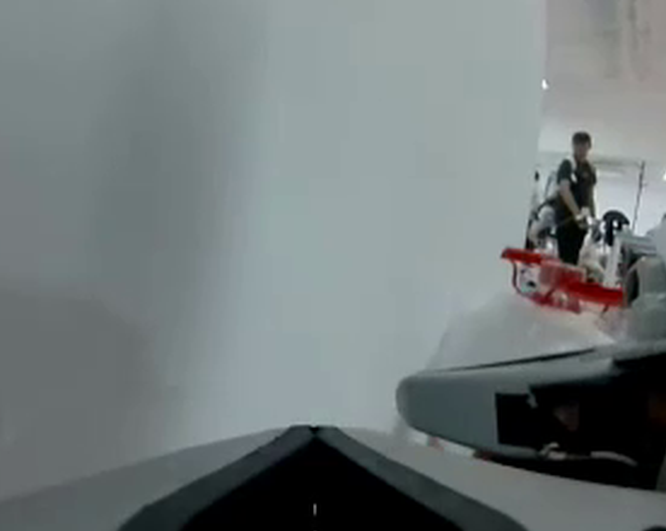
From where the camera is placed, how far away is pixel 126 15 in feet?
0.52

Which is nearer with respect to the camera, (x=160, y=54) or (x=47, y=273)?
(x=47, y=273)

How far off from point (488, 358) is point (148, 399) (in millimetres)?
390

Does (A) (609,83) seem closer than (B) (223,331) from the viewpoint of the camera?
No

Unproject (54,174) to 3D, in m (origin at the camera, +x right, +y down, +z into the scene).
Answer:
(-0.143, -0.046, 0.154)

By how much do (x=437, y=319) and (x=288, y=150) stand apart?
39.7 centimetres

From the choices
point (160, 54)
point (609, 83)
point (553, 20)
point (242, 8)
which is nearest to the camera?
point (160, 54)

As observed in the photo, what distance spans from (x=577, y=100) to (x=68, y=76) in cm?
617.1

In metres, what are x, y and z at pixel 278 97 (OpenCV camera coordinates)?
(-0.040, -0.125, 0.253)

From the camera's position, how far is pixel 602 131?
173.55 inches

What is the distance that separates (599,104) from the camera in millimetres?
4319

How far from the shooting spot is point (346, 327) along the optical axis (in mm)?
377

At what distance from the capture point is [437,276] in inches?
20.81

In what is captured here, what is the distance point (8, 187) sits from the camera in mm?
137

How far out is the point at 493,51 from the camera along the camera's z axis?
0.57m

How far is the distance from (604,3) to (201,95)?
195.60 inches

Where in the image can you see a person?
(580,189)

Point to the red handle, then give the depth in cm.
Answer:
[563,276], 40.9 cm

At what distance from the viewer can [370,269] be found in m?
0.39
